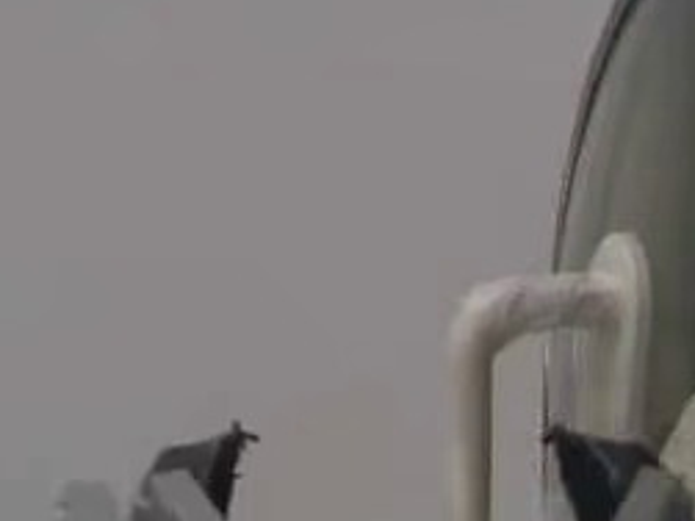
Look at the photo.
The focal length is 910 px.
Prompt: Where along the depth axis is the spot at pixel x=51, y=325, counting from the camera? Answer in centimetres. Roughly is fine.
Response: Roughly 54 cm.

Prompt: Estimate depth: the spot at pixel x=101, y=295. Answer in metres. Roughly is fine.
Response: Roughly 0.54 m from the viewpoint.

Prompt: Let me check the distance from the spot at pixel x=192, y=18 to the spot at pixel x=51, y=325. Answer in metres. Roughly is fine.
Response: roughly 0.20 m

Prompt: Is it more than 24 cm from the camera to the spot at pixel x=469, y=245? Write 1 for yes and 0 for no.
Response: 1

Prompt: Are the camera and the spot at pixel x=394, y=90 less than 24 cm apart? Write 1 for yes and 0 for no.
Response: 0

